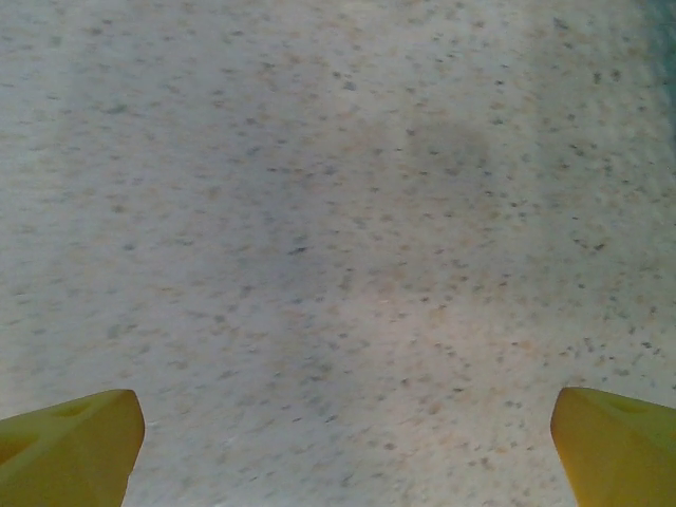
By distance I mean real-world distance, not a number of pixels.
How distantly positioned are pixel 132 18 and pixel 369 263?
0.497ft

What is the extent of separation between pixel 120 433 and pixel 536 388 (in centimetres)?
13.5

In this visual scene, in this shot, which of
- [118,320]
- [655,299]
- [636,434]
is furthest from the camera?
[118,320]

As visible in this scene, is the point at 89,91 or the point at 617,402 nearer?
the point at 617,402

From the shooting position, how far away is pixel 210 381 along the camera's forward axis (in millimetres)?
166

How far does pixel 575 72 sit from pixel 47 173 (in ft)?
0.736

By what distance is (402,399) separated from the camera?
15.7 centimetres

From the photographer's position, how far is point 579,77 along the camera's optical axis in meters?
0.156

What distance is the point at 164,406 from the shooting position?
168mm

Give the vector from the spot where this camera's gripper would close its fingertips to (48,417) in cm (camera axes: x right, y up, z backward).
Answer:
(-5.6, 0.4, 1.6)

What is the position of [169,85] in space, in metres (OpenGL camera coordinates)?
(-0.074, 0.075, -0.177)

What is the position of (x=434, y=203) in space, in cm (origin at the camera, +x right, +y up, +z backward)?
(3.7, 2.1, -16.0)

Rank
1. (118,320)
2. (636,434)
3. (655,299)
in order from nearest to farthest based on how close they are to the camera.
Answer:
(636,434) < (655,299) < (118,320)

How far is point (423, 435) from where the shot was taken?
0.508 ft

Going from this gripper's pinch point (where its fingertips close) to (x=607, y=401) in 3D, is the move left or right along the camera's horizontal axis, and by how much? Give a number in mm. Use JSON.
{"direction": "right", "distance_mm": 51}

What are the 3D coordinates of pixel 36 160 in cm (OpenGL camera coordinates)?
(-13.6, 4.4, -18.3)

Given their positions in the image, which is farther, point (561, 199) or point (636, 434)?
point (561, 199)

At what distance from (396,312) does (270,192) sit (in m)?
0.069

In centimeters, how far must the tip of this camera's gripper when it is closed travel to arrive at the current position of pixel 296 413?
7.5

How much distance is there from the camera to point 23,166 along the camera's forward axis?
184mm

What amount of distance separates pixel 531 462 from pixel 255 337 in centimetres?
11.3

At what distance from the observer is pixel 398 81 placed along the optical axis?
0.541 ft

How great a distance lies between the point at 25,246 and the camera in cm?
18.1

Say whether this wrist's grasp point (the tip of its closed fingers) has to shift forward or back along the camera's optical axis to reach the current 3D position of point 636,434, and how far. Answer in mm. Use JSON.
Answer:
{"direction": "back", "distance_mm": 25}

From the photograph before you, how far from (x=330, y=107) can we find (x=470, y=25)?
0.064 meters

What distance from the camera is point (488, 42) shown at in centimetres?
16.1

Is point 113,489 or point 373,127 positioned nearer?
point 113,489
